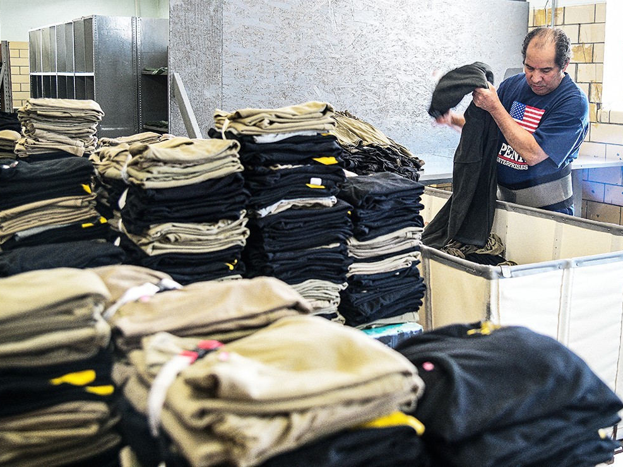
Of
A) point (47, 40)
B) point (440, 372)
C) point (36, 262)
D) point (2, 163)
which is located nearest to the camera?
point (440, 372)

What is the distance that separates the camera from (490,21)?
6156 mm

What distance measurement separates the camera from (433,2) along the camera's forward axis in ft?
19.0

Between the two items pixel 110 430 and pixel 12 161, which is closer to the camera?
pixel 110 430

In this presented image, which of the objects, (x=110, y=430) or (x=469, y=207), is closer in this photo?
(x=110, y=430)

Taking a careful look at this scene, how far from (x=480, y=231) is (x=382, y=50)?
241cm

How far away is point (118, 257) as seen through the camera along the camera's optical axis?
5.94ft

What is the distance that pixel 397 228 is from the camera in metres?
2.63

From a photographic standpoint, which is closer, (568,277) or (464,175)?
(568,277)

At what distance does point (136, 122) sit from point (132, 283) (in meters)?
4.99

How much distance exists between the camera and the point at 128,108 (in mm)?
6027

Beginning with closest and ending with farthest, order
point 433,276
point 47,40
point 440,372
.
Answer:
point 440,372, point 433,276, point 47,40

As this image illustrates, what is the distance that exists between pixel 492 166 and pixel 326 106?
166 centimetres

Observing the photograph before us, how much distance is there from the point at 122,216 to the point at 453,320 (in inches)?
59.8

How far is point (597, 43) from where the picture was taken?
5.53m

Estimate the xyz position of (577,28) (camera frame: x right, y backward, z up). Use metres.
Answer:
(2.23, -5.66, 1.73)

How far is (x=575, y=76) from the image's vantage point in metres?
5.74

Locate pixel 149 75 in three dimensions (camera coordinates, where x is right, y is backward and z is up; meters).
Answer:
(-1.46, -6.08, 1.43)

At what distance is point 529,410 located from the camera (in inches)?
42.0

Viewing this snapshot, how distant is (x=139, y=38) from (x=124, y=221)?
4.17 m

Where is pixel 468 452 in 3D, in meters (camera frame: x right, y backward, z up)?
(0.24, -1.01, -0.33)

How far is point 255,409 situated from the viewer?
88cm

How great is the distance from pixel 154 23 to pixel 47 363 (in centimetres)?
550
